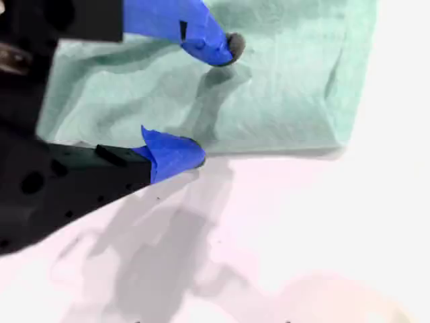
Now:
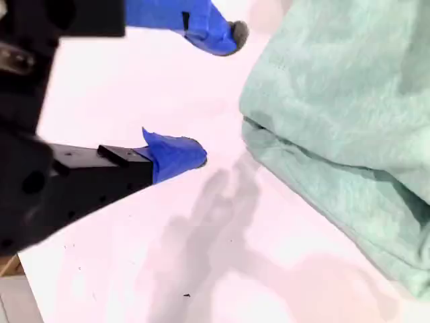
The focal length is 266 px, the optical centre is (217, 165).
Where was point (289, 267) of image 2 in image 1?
[77, 255]
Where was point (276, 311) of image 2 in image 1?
[70, 298]
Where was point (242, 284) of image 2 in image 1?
[47, 287]
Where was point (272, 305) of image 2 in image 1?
[68, 295]
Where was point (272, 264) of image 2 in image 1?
[67, 258]
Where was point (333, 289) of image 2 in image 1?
[104, 259]
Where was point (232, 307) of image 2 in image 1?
[40, 313]
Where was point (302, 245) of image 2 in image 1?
[84, 233]
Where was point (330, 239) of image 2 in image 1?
[99, 220]
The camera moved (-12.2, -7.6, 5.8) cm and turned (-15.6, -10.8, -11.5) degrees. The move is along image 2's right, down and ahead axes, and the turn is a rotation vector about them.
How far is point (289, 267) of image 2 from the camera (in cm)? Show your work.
In image 1: (77, 255)
Lens distortion: small
Corrected for the turn = (77, 255) rotated by (15.6, 10.8, 11.5) degrees = (133, 155)
Parallax in x = 133 − 289 = -156 px
Pixels from centre = 133 − 217 = -84 px
Depth = (focal length × move right − pixels from centre × move ahead) / parallax = (266 × (-12.2) − (-84) × 5.8) / (-156) = (-3245.2 − (-487.2)) / (-156) = -2758 / (-156) = 17.7 cm
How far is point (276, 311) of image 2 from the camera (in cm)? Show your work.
In image 1: (70, 298)
Lens distortion: small
Corrected for the turn = (70, 298) rotated by (15.6, 10.8, 11.5) degrees = (125, 188)
Parallax in x = 125 − 276 = -151 px
Pixels from centre = 125 − 217 = -92 px
Depth = (focal length × move right − pixels from centre × move ahead) / parallax = (266 × (-12.2) − (-92) × 5.8) / (-151) = (-3245.2 − (-533.6)) / (-151) = -2711.6 / (-151) = 18.0 cm
